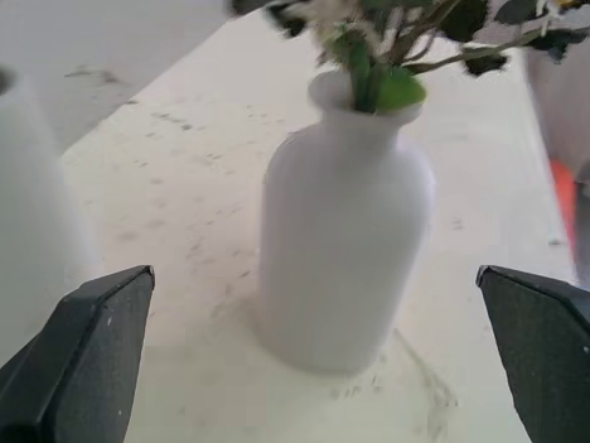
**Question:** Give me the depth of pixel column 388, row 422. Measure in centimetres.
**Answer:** 24.1 cm

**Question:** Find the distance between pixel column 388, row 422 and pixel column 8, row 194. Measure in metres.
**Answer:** 0.198 m

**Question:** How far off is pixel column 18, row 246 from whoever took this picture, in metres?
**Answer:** 0.191 m

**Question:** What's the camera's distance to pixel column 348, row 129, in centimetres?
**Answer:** 19.1 cm

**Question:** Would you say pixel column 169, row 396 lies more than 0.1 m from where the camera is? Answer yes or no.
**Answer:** Yes

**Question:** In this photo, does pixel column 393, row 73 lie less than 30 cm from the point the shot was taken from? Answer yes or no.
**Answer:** Yes

